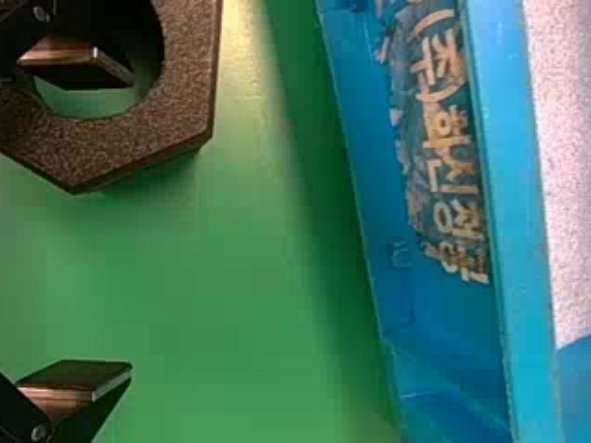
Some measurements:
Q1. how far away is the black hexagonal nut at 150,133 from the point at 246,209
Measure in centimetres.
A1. 7.4 centimetres.

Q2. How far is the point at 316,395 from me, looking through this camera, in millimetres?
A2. 225 millimetres.

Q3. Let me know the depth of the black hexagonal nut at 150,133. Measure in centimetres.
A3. 13.8 centimetres.

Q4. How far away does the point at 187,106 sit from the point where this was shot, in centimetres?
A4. 14.0 centimetres.

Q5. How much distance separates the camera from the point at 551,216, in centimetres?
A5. 24.6 centimetres.

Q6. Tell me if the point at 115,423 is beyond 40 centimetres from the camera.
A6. No.

